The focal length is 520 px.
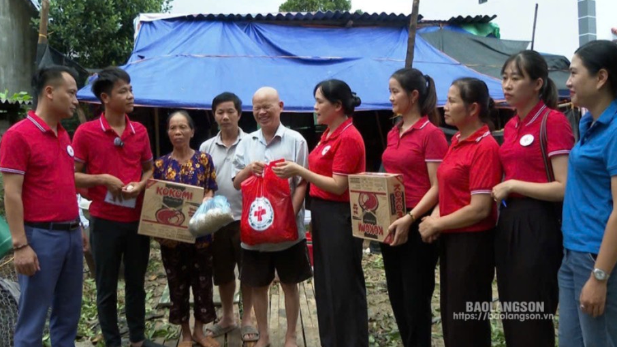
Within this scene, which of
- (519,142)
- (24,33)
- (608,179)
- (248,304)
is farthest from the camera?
(24,33)

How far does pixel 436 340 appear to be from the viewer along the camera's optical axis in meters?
3.81

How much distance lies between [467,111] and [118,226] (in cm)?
223

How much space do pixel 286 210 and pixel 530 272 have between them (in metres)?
1.45

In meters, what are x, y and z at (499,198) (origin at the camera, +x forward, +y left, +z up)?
(2.26, -0.84, -0.11)

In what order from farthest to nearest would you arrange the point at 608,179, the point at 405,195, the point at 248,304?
the point at 248,304, the point at 405,195, the point at 608,179

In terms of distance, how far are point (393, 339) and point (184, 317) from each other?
153 centimetres

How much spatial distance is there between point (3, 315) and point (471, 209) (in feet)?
9.71

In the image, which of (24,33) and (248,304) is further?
(24,33)

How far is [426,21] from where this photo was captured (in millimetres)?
9929

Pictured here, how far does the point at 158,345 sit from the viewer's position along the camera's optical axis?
357cm

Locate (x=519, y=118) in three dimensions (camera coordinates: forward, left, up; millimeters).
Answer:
(2399, -988, 255)

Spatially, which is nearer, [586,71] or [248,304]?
[586,71]

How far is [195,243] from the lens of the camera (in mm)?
3489

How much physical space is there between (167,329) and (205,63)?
4938mm

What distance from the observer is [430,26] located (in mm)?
9921

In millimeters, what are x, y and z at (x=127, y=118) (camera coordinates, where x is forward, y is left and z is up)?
(3465, 1202, 362)

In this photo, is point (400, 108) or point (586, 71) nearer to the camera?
point (586, 71)

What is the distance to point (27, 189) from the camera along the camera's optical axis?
9.11 ft

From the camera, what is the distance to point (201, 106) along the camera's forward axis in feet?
22.8

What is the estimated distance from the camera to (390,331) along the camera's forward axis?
401cm

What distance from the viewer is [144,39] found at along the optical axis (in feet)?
29.4

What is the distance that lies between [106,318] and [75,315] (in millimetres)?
341
